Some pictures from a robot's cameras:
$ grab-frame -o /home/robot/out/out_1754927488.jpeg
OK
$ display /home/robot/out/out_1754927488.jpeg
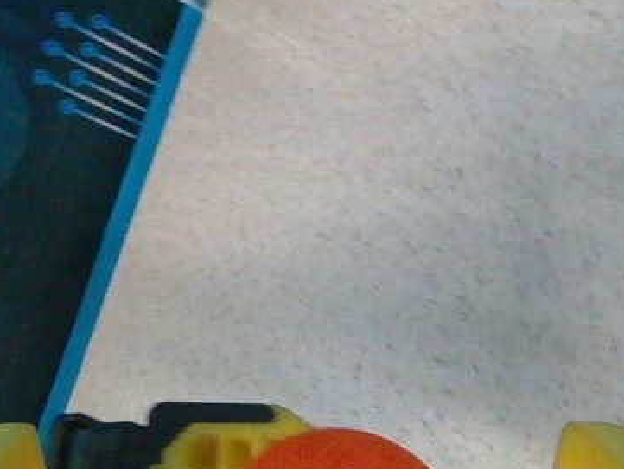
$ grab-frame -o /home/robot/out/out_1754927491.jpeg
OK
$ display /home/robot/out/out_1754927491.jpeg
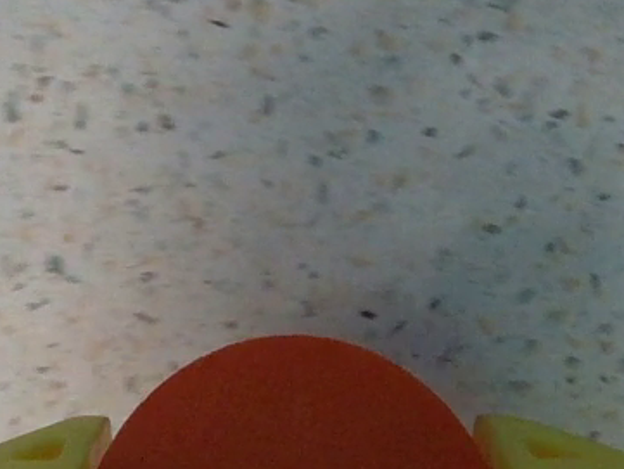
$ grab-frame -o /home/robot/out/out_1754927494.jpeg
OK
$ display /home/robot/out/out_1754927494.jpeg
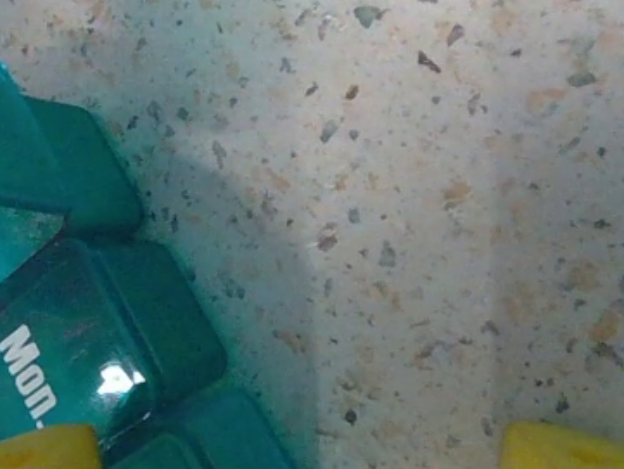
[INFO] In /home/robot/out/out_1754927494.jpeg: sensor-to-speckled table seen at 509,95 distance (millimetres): 94
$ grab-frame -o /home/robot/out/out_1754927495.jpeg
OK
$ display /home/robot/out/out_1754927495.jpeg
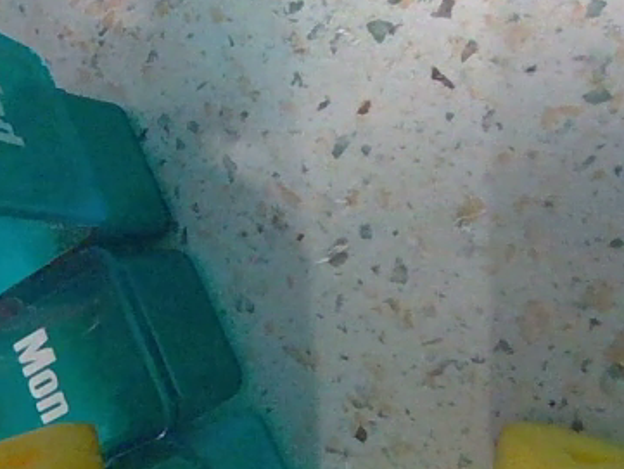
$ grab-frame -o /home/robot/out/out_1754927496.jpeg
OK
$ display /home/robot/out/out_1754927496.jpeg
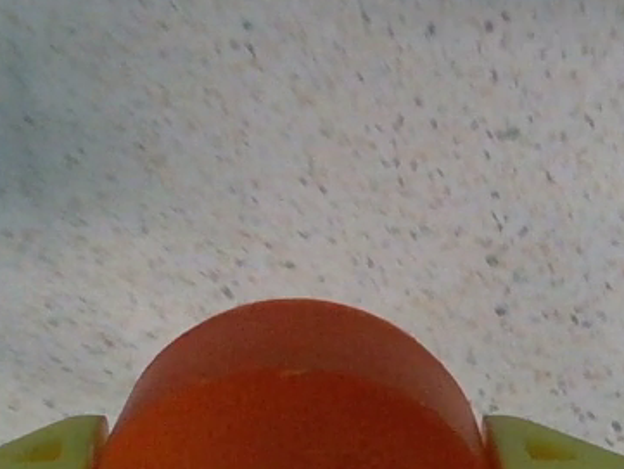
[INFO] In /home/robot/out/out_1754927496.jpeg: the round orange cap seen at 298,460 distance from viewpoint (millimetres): 75
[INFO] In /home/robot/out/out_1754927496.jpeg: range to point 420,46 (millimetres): 245
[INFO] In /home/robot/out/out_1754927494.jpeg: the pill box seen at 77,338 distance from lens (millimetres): 97
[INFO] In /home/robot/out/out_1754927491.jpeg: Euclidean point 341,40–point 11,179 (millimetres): 69
